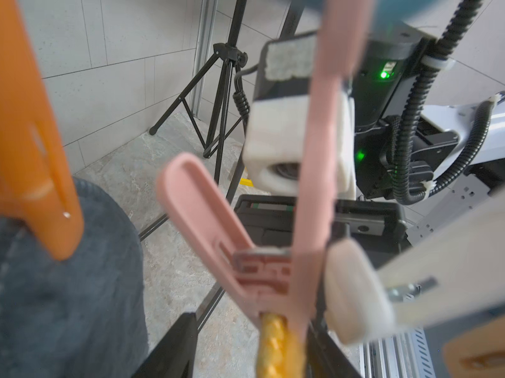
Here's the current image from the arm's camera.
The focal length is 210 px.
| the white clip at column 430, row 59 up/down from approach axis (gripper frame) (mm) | up by 101 |
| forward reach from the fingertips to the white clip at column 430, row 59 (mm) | 87 |
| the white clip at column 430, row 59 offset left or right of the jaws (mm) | right by 110 |
